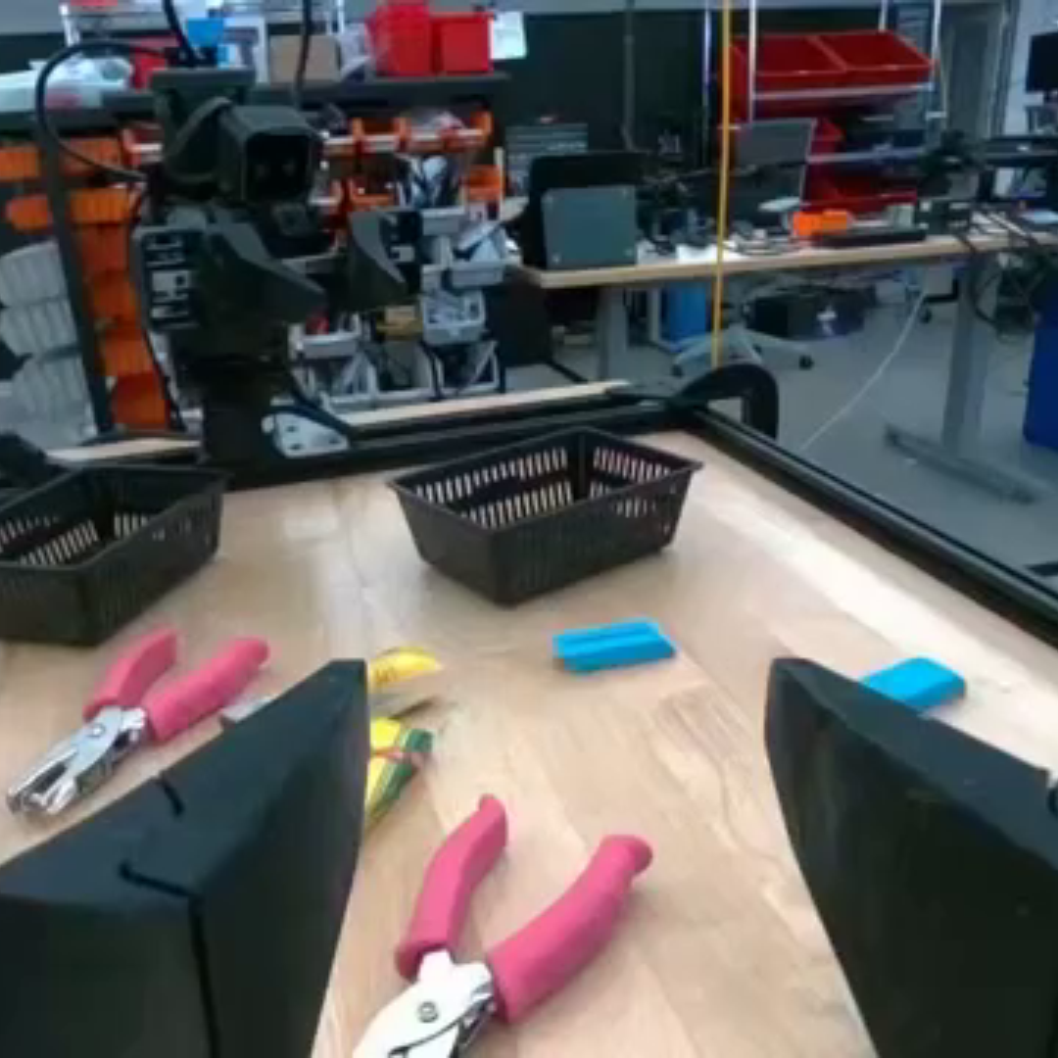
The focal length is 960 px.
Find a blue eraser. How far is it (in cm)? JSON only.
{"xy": [618, 645], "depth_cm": 45.4}
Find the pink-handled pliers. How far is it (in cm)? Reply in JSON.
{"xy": [459, 994], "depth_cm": 26.9}
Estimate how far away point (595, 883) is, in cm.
30.0
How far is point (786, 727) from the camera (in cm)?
10.1
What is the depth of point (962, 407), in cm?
310.6
